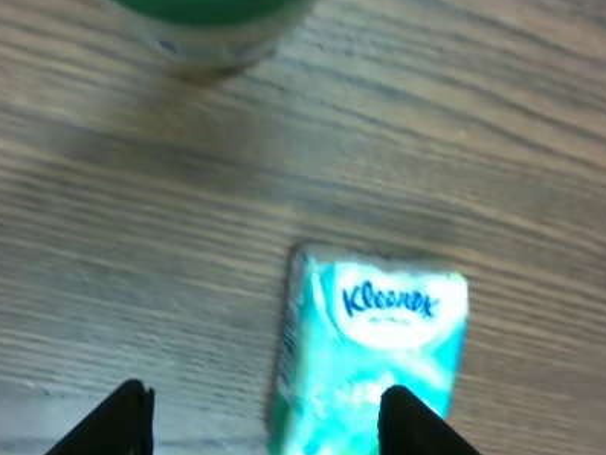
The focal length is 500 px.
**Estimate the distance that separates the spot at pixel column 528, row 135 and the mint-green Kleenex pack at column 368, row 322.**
8.8 cm

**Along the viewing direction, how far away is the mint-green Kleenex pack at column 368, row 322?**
14.2 cm

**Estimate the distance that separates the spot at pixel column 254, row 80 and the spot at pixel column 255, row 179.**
3.1 cm

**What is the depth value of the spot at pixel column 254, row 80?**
15.5 cm

